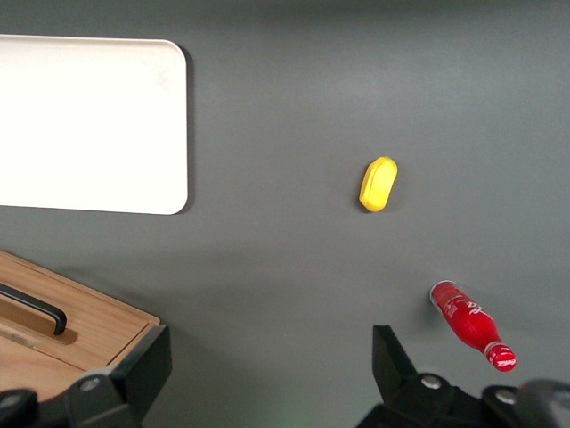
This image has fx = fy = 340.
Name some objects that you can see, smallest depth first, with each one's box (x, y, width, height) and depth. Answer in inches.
red bottle: [430, 281, 87, 91], 17.8 in
yellow block: [359, 157, 38, 54], 19.5 in
wooden box: [0, 251, 159, 150], 20.4 in
white tray: [0, 35, 188, 179], 21.4 in

